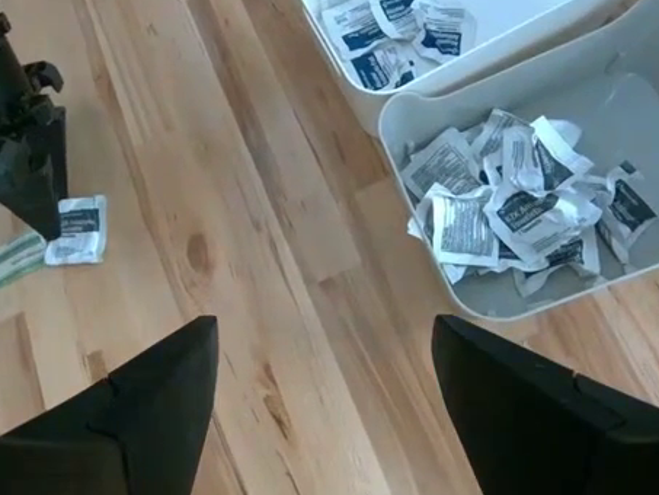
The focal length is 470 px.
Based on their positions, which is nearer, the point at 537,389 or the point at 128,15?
the point at 537,389

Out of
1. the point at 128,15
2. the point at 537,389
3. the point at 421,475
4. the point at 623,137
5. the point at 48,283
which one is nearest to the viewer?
the point at 537,389

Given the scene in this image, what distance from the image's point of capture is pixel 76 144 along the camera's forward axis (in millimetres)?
386

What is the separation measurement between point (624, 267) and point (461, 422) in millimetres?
258

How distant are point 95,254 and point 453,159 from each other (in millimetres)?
276

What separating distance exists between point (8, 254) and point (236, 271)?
0.20 metres

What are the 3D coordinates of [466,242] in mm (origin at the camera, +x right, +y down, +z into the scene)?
(80, -3, 286)

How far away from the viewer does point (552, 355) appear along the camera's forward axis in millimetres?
305

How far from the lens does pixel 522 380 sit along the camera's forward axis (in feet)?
0.25

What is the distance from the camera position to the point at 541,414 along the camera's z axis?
7.1cm

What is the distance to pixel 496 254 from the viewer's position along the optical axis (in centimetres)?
29.8

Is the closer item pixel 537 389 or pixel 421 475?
pixel 537 389

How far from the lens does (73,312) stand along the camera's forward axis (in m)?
0.35

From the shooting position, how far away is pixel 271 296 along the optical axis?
336 mm

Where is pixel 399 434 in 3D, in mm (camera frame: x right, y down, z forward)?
(44, 119, 304)

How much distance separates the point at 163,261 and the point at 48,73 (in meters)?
0.17

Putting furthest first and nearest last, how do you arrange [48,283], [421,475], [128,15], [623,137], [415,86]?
1. [128,15]
2. [48,283]
3. [623,137]
4. [421,475]
5. [415,86]

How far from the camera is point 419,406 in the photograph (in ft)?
1.01

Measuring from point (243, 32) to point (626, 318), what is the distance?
13.69 inches

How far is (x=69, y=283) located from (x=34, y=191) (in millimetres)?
102

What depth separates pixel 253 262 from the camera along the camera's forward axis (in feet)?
1.12

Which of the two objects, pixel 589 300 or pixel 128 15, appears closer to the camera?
pixel 589 300

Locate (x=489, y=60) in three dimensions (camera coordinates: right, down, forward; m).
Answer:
(0.092, -0.108, 0.282)
